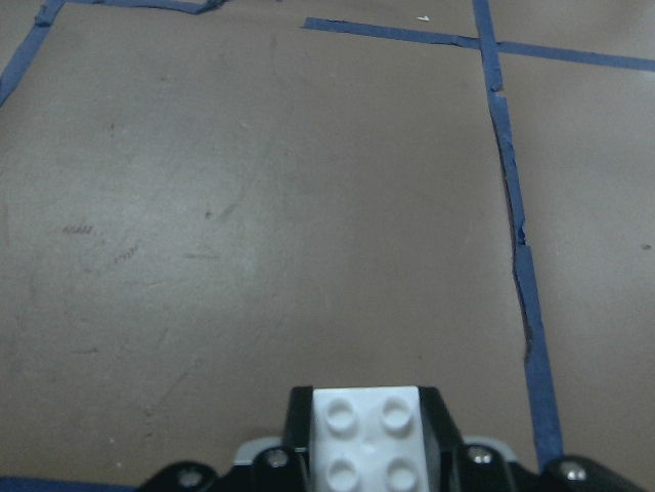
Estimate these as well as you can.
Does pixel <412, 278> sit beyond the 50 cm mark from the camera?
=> No.
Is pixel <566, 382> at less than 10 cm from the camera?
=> No.
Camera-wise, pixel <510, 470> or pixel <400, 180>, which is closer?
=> Pixel <510, 470> is closer.
